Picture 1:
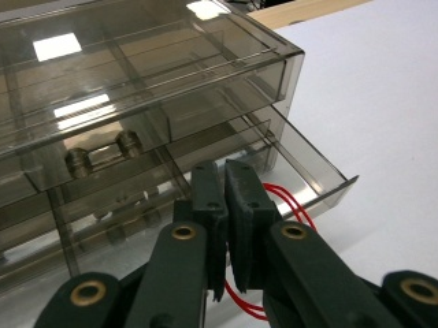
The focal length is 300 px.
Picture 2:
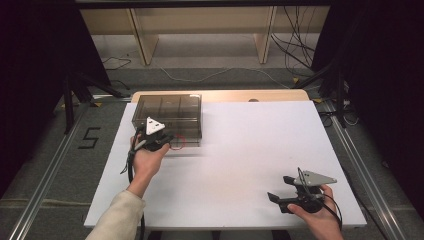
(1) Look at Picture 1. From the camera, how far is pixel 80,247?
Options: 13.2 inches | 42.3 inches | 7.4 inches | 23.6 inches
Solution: 7.4 inches
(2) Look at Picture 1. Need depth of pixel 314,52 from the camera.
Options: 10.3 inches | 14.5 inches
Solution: 14.5 inches
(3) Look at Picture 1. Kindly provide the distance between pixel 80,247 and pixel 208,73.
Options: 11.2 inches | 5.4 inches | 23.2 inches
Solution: 5.4 inches
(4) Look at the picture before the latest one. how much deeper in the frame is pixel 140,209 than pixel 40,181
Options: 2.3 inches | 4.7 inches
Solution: 2.3 inches
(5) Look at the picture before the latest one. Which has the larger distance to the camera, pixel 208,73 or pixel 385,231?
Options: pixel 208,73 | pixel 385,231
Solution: pixel 385,231
